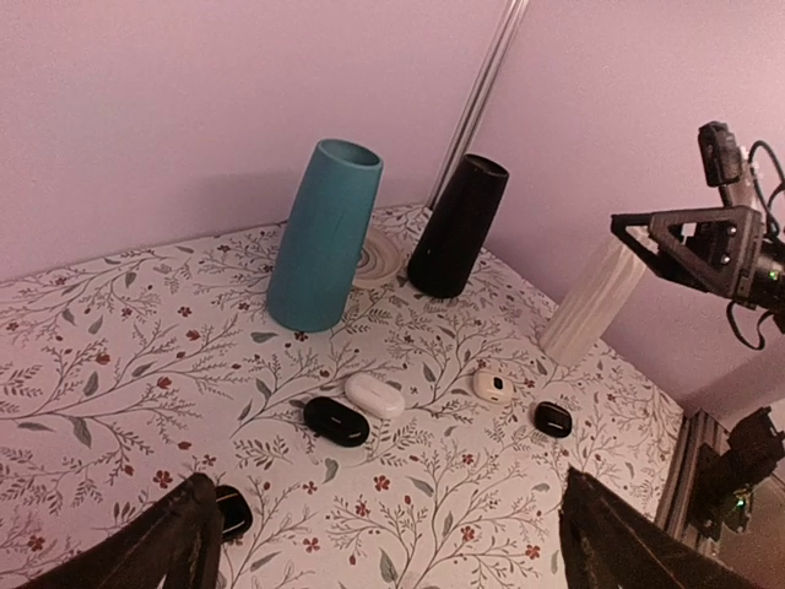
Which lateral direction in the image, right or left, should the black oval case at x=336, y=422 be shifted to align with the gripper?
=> Right
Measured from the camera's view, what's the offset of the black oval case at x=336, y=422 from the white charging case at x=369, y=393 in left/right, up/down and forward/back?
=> 2.9 centimetres to the left, 1.9 centimetres down and 4.3 centimetres back
